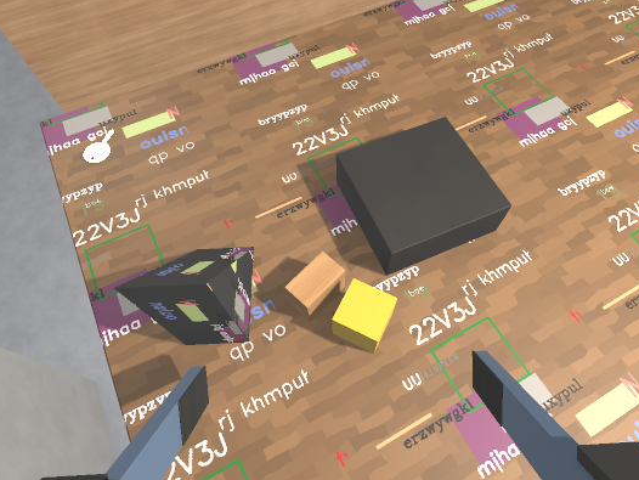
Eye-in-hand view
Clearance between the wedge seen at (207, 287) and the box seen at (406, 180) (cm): 10.2
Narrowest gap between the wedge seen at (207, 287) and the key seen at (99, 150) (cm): 15.6
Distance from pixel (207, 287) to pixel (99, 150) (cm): 30.0
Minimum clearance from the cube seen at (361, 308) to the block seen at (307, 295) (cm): 1.1
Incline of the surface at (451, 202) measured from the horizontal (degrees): 0
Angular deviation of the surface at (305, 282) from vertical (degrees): 90
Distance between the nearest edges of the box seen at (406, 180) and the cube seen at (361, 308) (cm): 3.1
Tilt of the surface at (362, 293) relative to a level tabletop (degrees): 0
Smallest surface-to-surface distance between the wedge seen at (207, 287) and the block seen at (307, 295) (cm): 3.4
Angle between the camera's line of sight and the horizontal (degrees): 61
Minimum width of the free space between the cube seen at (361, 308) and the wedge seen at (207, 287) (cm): 7.2
